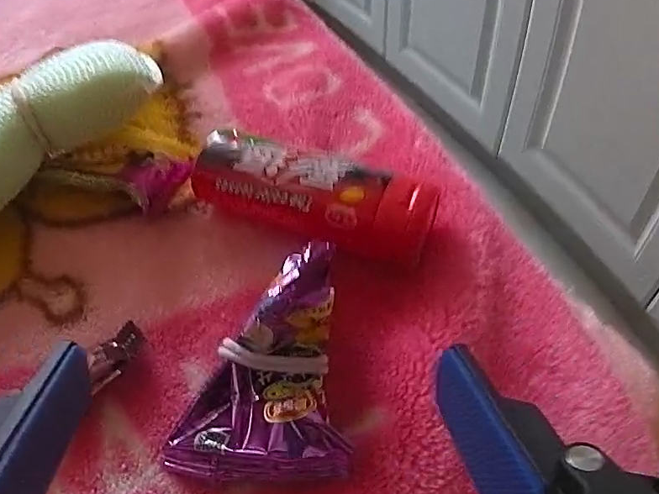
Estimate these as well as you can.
Q: Facing the camera, which way do I nudge the red tube so it gets nearer the dark candy bar wrapper, my right or left?
A: Right
Q: If the dark candy bar wrapper and the red tube were both pushed leftward across the camera's view, which of the red tube or the dark candy bar wrapper would be in the lead?
A: The dark candy bar wrapper
Q: If the robot must leave behind whichever item appears nearer the bottom of the photo, which of the red tube or the dark candy bar wrapper does it take?
A: The red tube
